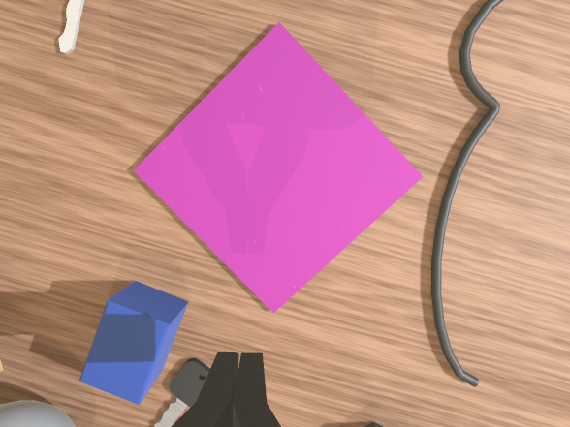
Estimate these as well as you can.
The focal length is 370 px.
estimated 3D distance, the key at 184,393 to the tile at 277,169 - 5.4 inches
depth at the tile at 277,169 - 7.7 inches
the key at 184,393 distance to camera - 8.4 inches
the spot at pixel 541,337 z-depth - 8.2 inches
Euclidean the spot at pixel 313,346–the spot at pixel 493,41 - 7.4 inches
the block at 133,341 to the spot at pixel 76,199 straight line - 3.4 inches
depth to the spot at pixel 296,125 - 7.6 inches
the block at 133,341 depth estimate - 7.0 inches
